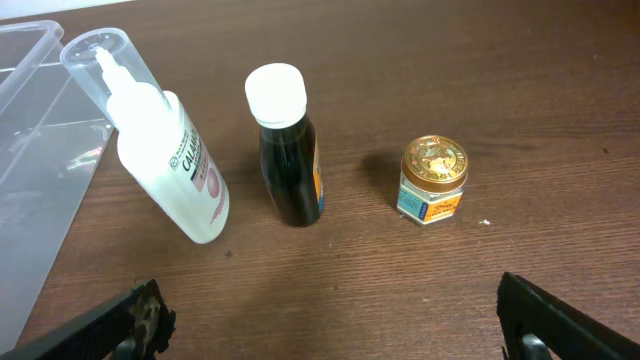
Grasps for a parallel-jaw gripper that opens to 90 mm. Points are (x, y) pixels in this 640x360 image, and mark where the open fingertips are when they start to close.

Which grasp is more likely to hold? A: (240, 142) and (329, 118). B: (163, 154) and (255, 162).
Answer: A

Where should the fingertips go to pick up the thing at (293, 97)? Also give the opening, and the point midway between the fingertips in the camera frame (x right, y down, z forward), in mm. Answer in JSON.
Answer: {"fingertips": [[240, 140], [329, 119]], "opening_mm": 52, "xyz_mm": [-18, -28, 185]}

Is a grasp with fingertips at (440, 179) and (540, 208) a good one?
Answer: No

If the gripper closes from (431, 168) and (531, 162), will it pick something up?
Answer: No

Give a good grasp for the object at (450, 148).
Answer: [[384, 175], [477, 199]]

